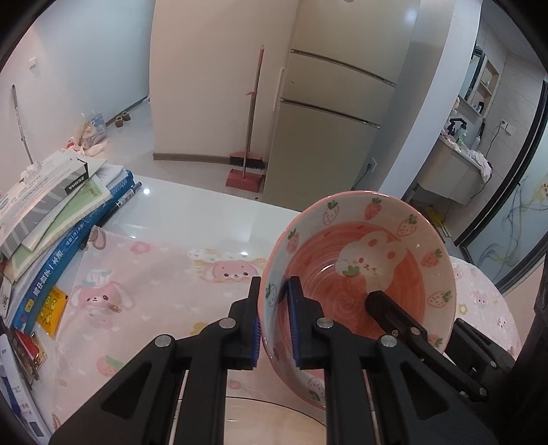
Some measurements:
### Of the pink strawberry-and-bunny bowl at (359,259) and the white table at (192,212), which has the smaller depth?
The pink strawberry-and-bunny bowl is closest.

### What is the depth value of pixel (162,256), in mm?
220 millimetres.

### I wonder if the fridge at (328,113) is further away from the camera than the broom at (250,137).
no

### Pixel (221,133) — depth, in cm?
138.2 centimetres, roughly.

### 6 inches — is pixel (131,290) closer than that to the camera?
no

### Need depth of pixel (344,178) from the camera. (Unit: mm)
1137 millimetres.

